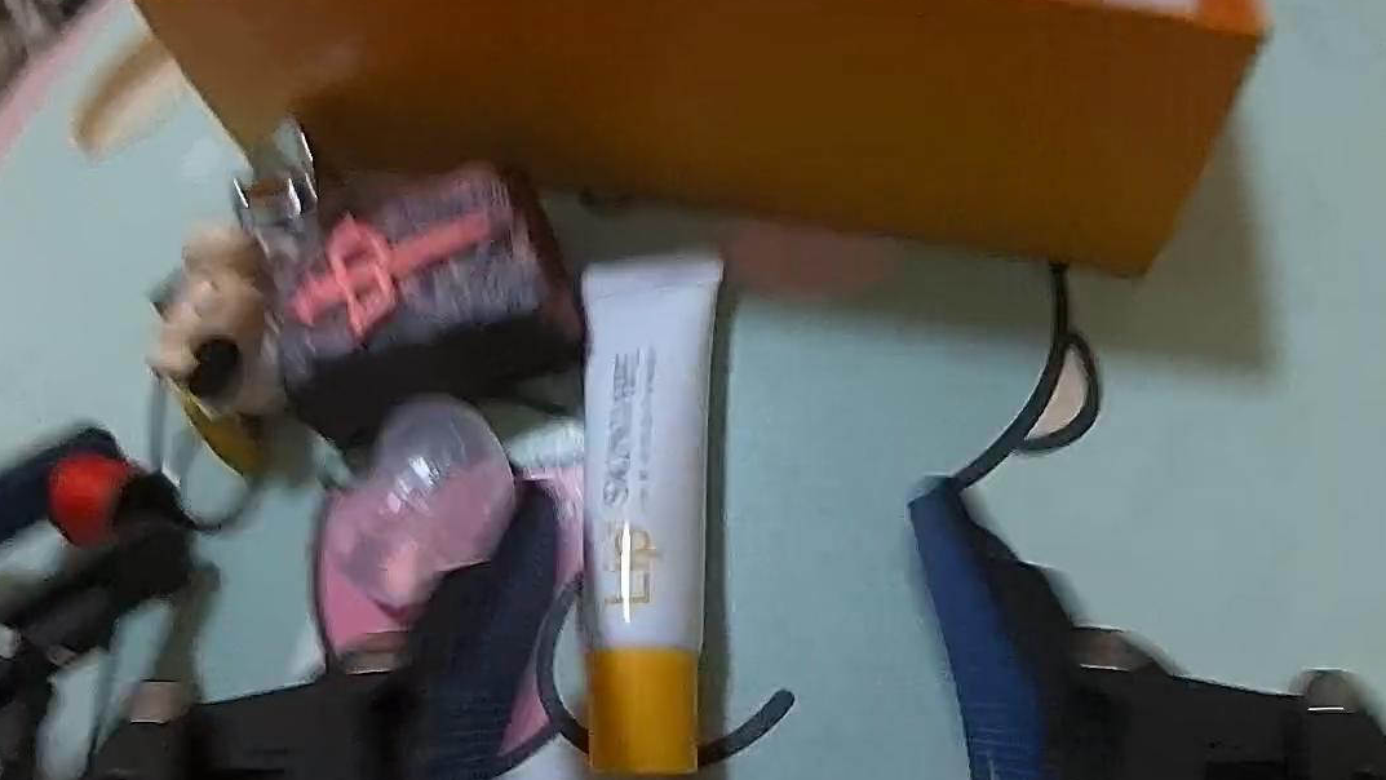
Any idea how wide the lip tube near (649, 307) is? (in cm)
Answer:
1.9 cm or so.
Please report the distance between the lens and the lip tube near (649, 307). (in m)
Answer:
Roughly 0.146 m from the viewpoint.
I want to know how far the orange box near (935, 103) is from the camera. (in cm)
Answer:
Looks like 12.5 cm.
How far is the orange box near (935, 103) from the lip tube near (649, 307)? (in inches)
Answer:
~2.5 in
